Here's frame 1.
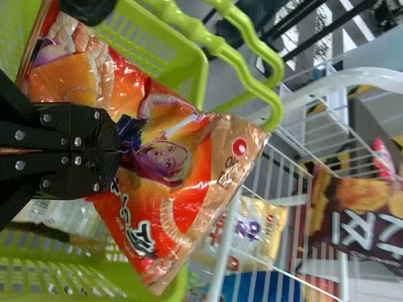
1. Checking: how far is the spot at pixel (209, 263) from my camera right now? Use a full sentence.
The spot at pixel (209, 263) appears at a camera distance of 48.7 cm.
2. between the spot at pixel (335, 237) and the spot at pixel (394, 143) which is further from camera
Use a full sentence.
Of the spot at pixel (335, 237) and the spot at pixel (394, 143), the more distant from the viewpoint is the spot at pixel (394, 143).
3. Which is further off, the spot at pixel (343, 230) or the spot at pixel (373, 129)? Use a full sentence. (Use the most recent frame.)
Looking at the spot at pixel (343, 230) and the spot at pixel (373, 129), the one further back is the spot at pixel (373, 129).
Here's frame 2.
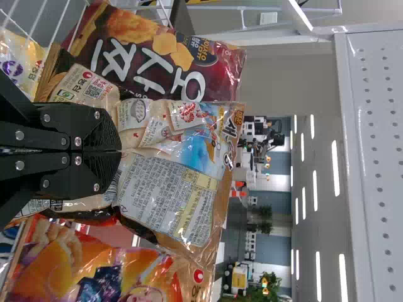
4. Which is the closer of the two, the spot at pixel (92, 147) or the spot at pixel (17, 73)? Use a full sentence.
From the camera's viewpoint, the closer of the spot at pixel (92, 147) and the spot at pixel (17, 73) is the spot at pixel (92, 147).
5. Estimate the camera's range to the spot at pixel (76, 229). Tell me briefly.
The depth of the spot at pixel (76, 229) is 26.4 cm.
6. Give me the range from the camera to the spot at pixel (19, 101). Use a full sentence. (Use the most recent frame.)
The estimated depth of the spot at pixel (19, 101) from the camera is 9.8 cm.
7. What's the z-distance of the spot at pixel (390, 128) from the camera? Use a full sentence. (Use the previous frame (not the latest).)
Along the camera's viewing axis, the spot at pixel (390, 128) is 147.7 cm out.
